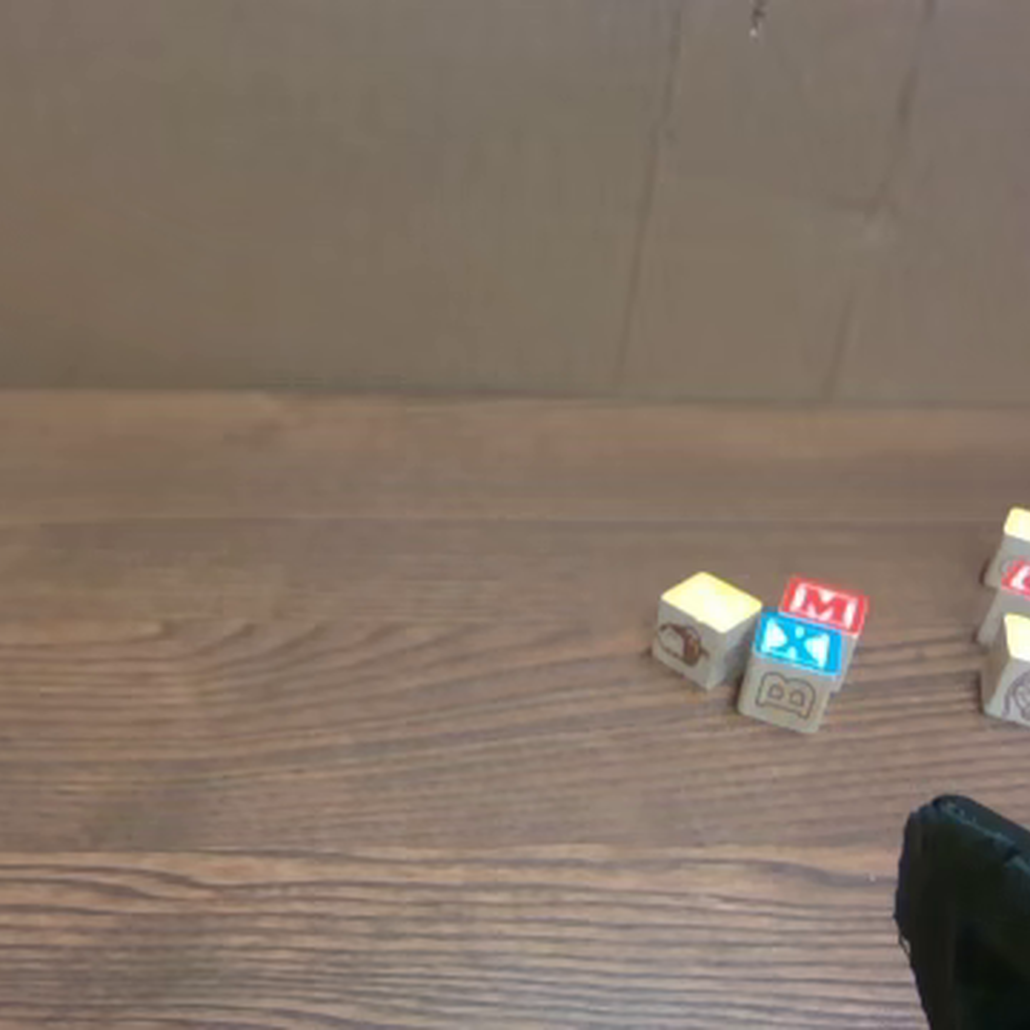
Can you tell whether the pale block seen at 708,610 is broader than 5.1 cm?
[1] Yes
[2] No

2

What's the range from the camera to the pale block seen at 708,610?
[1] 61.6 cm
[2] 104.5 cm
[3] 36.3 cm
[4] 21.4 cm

3

